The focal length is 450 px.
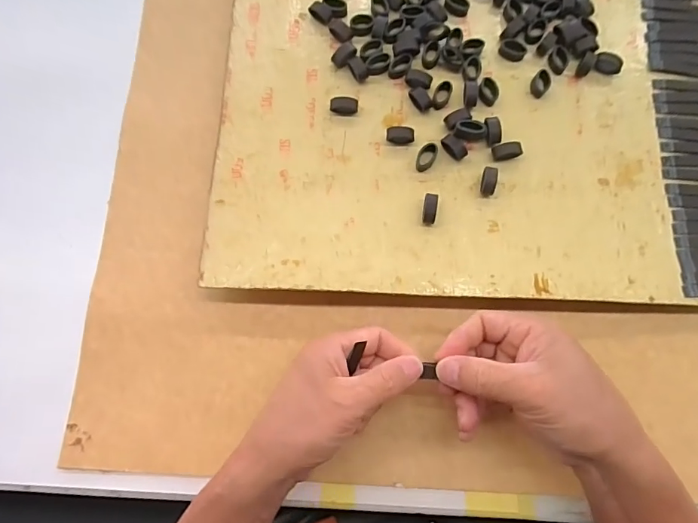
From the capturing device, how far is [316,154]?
1.183ft

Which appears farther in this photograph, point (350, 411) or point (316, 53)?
point (316, 53)

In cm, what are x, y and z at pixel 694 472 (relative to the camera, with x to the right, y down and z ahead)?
(24.0, 14.7, 31.3)

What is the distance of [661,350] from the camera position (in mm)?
336

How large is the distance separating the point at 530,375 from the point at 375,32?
0.293 metres

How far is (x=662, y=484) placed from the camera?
254 millimetres

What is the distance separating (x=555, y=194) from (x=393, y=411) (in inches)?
8.24

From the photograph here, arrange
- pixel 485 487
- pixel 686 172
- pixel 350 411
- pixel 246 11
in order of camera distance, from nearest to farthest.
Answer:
1. pixel 350 411
2. pixel 485 487
3. pixel 686 172
4. pixel 246 11

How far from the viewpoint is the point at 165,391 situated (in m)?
0.340

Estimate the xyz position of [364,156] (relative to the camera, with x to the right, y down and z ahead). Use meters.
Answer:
(0.012, -0.084, 0.360)

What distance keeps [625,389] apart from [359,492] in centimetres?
21.0

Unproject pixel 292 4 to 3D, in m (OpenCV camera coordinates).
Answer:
(-0.050, -0.224, 0.392)

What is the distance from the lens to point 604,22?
0.389 metres

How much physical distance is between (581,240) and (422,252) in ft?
0.398

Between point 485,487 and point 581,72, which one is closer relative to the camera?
point 485,487

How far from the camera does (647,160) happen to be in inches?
14.13

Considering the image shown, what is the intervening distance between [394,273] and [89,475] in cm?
26.4

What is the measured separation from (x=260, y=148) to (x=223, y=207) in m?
0.057

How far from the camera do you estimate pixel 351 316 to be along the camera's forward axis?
13.74 inches

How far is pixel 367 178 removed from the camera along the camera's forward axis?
35.5 cm

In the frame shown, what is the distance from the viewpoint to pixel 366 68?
37.0 cm

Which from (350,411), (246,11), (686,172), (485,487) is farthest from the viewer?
(246,11)

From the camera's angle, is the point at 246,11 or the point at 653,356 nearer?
the point at 653,356
